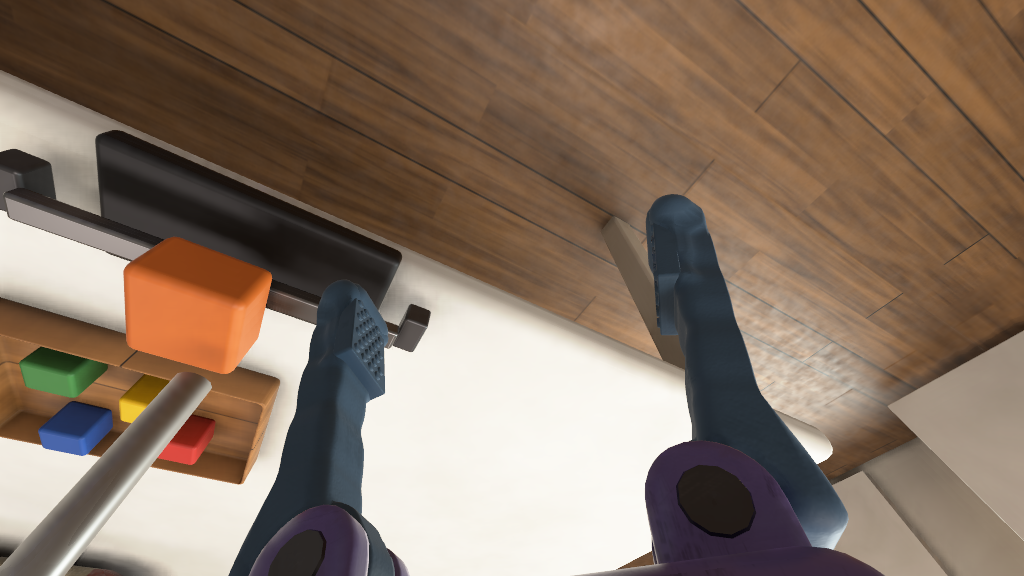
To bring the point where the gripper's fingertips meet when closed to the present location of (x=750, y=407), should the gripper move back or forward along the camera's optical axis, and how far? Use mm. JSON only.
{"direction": "back", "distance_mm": 75}

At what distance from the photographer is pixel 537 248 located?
3.943 ft

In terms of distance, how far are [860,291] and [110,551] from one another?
214.5 cm

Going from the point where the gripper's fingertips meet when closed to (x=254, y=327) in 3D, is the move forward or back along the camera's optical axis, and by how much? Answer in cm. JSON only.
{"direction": "forward", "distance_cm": 11.2}

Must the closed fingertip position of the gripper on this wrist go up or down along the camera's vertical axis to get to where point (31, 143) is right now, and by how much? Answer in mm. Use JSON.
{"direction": "up", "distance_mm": 91}

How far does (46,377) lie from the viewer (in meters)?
0.320

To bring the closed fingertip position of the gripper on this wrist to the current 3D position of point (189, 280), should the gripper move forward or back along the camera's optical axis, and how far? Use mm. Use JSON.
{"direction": "forward", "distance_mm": 69}

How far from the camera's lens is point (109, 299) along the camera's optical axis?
0.324 meters

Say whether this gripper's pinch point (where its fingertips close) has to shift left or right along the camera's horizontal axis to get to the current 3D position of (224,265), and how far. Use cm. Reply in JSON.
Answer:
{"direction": "left", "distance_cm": 17.2}

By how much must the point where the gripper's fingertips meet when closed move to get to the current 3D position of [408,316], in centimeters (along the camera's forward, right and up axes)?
(16.0, -8.1, -2.9)

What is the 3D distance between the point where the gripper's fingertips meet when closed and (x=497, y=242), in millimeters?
1059

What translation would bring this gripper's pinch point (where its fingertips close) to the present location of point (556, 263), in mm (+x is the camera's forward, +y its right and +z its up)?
(1102, 153, 77)

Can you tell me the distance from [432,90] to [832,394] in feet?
6.912

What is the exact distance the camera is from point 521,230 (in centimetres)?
116.2

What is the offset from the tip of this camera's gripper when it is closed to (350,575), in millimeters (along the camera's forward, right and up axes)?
(-80, -22, -50)

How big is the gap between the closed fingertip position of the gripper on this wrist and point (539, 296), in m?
1.187

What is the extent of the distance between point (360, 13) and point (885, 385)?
2459mm

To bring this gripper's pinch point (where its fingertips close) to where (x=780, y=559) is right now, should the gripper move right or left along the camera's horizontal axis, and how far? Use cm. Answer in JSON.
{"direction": "right", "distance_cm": 2.9}

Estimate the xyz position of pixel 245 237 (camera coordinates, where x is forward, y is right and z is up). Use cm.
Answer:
(27.1, -19.7, 3.7)

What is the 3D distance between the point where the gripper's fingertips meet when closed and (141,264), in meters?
0.206
